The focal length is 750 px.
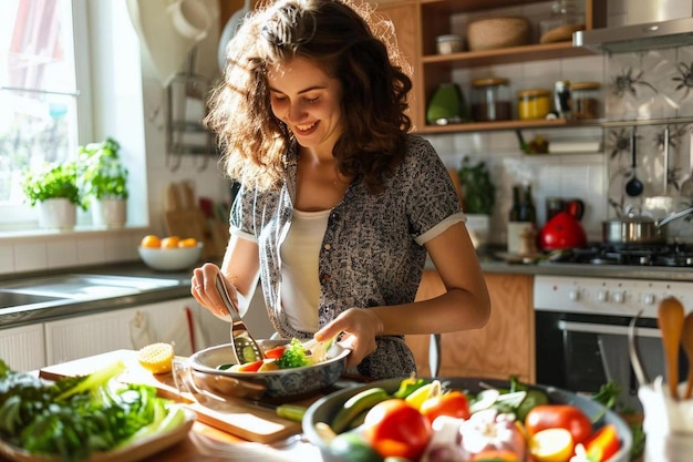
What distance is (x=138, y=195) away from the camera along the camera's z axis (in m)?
3.09

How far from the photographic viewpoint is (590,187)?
10.3 ft

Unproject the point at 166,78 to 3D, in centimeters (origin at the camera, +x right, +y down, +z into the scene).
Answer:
(-74, -63, 309)

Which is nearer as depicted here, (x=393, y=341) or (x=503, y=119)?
(x=393, y=341)

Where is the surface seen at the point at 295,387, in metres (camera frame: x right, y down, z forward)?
(-0.08, 0.23, 1.10)

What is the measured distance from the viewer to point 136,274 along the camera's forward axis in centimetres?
275

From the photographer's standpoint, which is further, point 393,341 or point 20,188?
point 20,188

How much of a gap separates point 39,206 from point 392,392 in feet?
7.17

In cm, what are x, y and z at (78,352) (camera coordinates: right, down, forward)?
(-79, 36, 219)

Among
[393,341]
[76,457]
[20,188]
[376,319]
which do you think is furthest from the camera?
[20,188]

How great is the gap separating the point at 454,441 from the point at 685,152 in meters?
2.48

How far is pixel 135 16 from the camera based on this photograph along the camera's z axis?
2.95 metres

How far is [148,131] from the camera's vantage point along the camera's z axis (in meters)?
3.06

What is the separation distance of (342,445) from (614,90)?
2599 mm

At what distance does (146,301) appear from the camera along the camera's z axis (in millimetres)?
2381

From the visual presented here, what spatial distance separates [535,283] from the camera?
2.66m

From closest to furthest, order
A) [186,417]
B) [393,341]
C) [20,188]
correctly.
[186,417] → [393,341] → [20,188]

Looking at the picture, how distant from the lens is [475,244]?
3.21 m

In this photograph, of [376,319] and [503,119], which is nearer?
[376,319]

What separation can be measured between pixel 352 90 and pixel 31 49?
1.96 metres

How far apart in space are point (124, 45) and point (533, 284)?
1876 millimetres

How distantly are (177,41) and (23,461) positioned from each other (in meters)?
2.48

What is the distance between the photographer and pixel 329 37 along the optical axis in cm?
137
